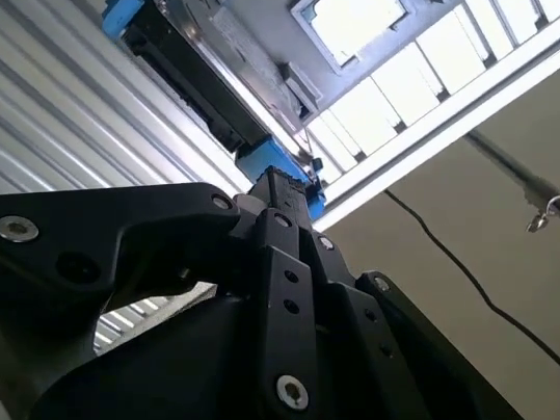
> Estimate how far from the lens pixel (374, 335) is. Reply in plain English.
The depth at pixel (374, 335) is 8.8 cm.
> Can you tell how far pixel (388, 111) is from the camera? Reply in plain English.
The depth of pixel (388, 111) is 32.7 cm.
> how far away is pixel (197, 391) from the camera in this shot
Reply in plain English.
From the lens, pixel (197, 391) is about 6.6 cm away.
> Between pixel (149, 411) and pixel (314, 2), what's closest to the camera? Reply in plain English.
In the depth comparison of pixel (149, 411) and pixel (314, 2), the closer one is pixel (149, 411).
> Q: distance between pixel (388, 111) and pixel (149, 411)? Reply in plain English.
The real-world distance between pixel (388, 111) and pixel (149, 411) is approximately 30.7 cm.
